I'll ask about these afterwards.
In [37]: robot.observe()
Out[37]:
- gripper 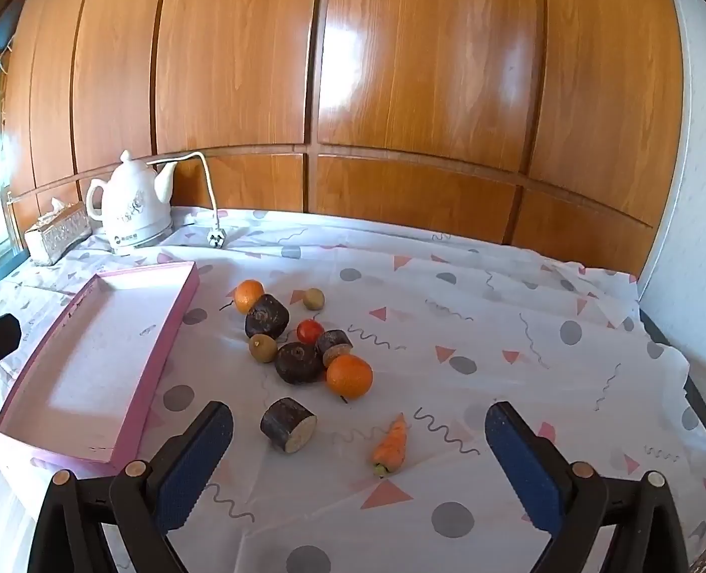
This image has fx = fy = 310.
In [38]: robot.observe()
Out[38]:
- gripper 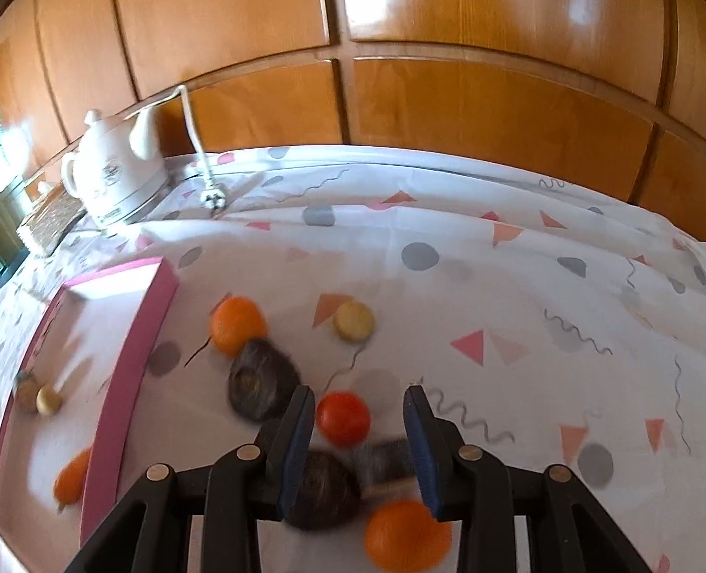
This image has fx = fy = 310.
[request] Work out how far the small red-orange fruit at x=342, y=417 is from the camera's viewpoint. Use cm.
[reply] 14.5 centimetres.
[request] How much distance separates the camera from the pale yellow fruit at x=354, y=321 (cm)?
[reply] Depth: 19.5 centimetres.
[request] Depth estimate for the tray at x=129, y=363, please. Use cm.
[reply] Estimated at 17.2 centimetres.
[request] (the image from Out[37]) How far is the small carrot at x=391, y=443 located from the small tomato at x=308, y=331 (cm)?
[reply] About 14.1 centimetres apart.
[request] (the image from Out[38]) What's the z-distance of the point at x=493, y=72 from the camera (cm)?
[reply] The point at x=493, y=72 sits about 24.8 centimetres away.
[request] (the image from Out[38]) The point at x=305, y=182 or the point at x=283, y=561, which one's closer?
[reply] Going with the point at x=283, y=561.
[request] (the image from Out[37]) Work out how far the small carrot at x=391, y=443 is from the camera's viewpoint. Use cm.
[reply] I'd estimate 20.3 centimetres.
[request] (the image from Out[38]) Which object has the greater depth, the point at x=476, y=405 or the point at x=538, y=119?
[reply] The point at x=538, y=119 is farther.
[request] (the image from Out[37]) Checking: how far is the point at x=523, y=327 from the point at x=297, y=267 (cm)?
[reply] About 32.3 centimetres apart.
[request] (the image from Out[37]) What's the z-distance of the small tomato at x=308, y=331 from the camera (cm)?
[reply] Maybe 30.2 centimetres.
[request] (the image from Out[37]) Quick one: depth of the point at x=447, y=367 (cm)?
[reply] Estimated at 29.9 centimetres.
